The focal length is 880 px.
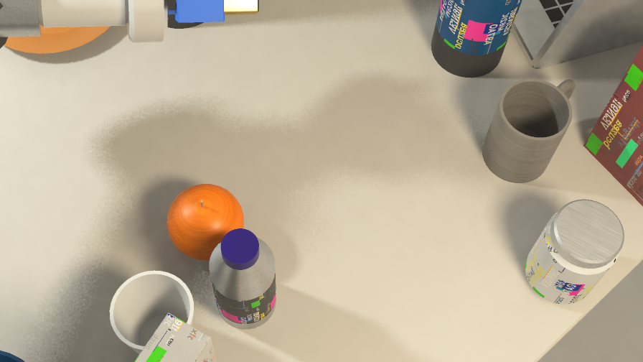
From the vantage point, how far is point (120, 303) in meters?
0.73

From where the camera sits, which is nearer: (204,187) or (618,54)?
(204,187)

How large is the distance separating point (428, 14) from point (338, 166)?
21.6cm

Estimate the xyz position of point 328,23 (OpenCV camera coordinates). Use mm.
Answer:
(7, -170, 948)

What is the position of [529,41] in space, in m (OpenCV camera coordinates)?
(0.220, -0.148, 0.931)

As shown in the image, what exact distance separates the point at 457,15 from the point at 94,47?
377mm

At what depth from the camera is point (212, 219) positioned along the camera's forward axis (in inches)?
30.18

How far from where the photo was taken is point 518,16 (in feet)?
3.10

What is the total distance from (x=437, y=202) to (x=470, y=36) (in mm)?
165

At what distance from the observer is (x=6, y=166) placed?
33.60 inches

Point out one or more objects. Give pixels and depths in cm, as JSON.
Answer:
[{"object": "bottle", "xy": [243, 279], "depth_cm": 70.1}, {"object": "cup", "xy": [148, 306], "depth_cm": 76.6}, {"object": "jar", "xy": [574, 251], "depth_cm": 72.4}, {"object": "mug", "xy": [530, 118], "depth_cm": 87.3}]

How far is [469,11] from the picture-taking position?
831mm

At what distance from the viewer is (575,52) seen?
0.92 m

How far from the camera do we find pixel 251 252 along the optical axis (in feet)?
2.25

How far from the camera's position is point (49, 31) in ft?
3.04

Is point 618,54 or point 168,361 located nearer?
point 168,361

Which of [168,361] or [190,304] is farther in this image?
[190,304]

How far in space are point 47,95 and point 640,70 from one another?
0.57 m
